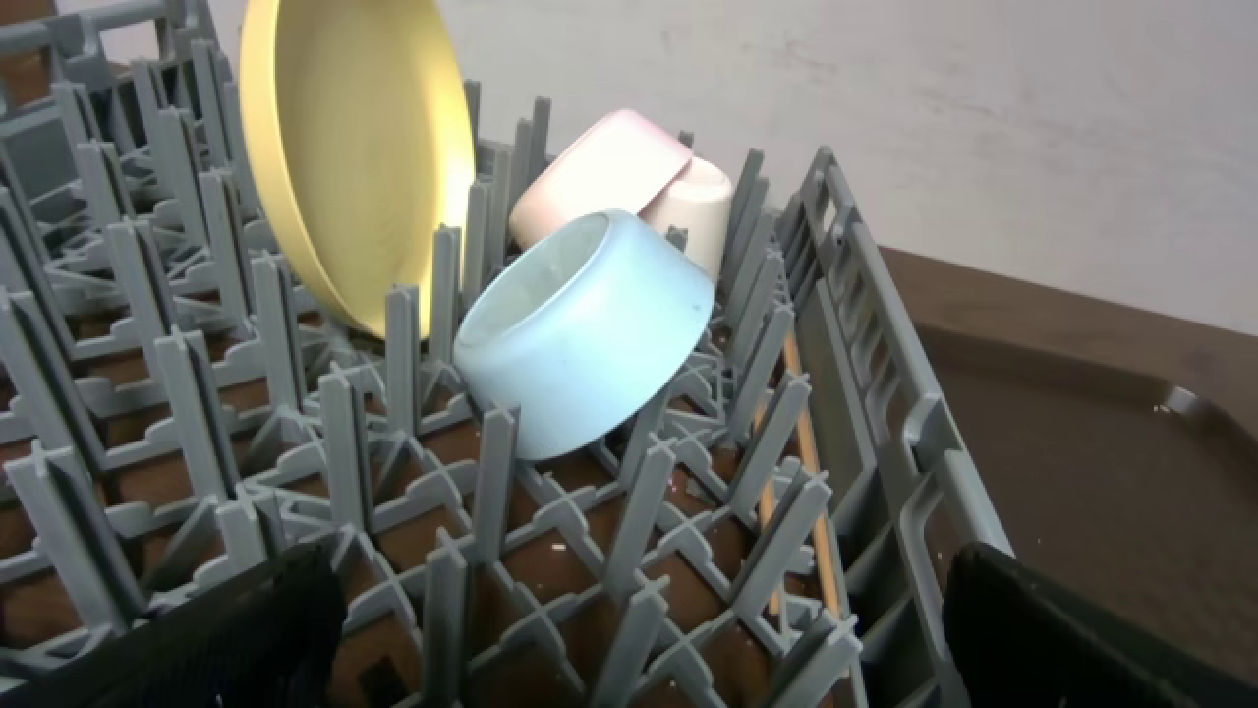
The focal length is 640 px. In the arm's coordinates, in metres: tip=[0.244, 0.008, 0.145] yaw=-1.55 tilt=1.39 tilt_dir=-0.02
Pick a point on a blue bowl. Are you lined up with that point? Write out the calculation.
Blue bowl: at (588, 323)
Spot straight below the gripper: below the image
Offset right in the image ≈ -0.006 m
Offset up in the image ≈ 0.130 m
Image right, in the arm's axes = (cos(yaw), sin(yaw)) = (cos(-1.55), sin(-1.55)) = (0.021, -1.000)
Image up, in the arm's axes = (-sin(yaw), cos(yaw)) = (1.000, 0.021)
Move = offset right * image right + offset up * image up = -0.006 * (0.021, -1.000) + 0.130 * (1.000, 0.021) = (0.130, 0.009) m
Goal = tip + move = (0.244, 0.008) + (0.130, 0.009) = (0.374, 0.017) m
Distance to move = sqrt(0.130^2 + 0.009^2) = 0.130 m
Lined up (within 0.02 m)? 0.130 >= 0.02, so no
